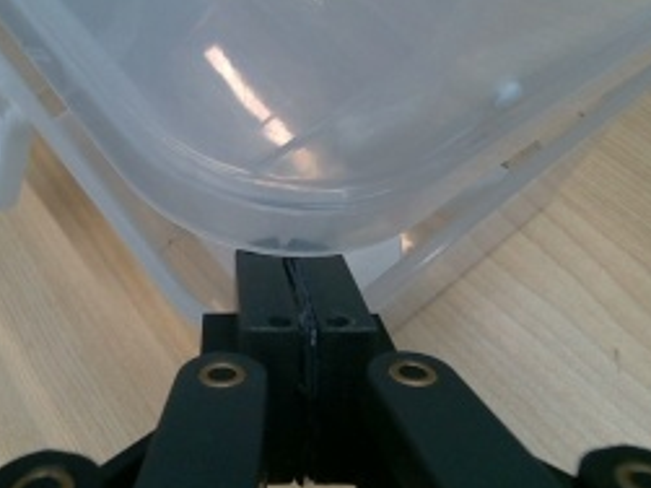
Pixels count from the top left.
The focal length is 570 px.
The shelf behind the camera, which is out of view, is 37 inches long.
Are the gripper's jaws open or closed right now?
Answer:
The gripper is closed, with its two jaws pressed together.
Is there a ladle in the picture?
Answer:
No, there isn't.
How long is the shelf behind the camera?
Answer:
The shelf is 37 inches long.
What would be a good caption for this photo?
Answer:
A black robotic gripper meets the corner of a clear plastic container on a pale wooden surface.
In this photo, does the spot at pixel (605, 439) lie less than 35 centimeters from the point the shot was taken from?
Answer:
Yep
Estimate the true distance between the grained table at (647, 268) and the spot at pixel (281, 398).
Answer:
22 centimeters
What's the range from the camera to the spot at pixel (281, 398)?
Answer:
8 centimeters
